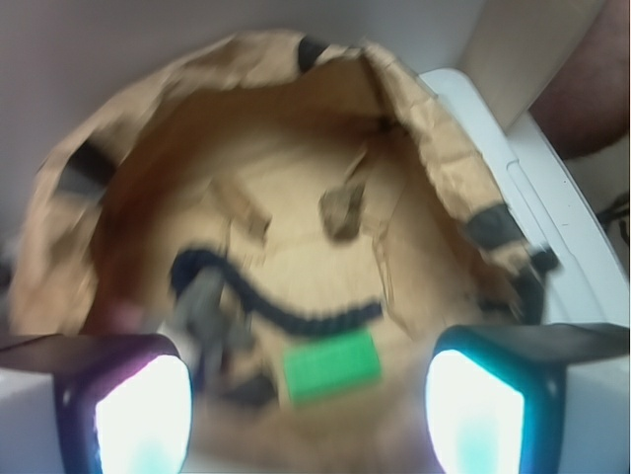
Does the rock at (341, 210) fit in 0.01 m of space side to side? Yes or no?
Answer: no
Distance from the rock at (341, 210) to the green block at (331, 364)? A rough figure will do.
Answer: 0.10 m
